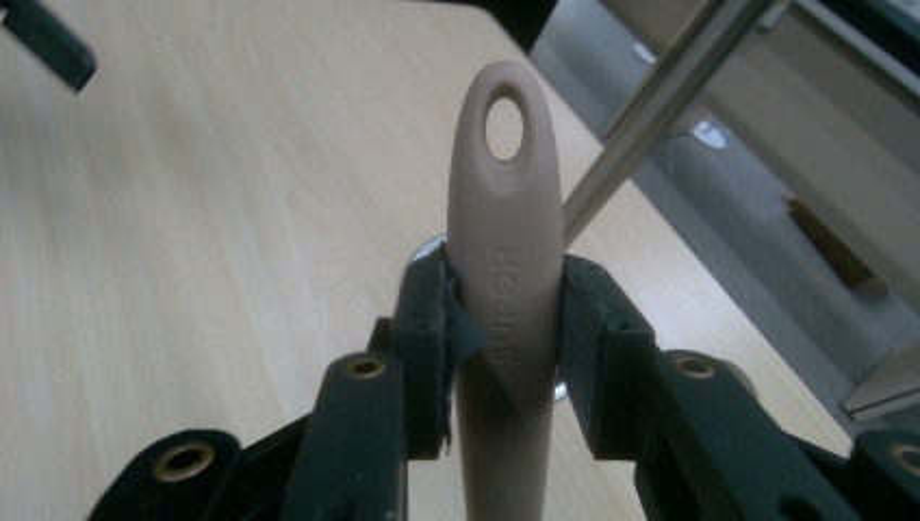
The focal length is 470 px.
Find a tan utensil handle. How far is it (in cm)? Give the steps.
Location: (506, 218)
Endpoints: (461, 290), (558, 290)
Span in pixels = 558 - 461 = 97 px
Actual span ≈ 2.0 cm
Distance from the camera = focal length · actual span / span in pixels = 470 · 2.0 / 97 = 9.7 cm
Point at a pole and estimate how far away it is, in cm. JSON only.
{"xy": [652, 107], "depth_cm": 19.4}
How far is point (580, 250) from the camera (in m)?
0.413
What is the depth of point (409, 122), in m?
0.435
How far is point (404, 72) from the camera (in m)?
0.477
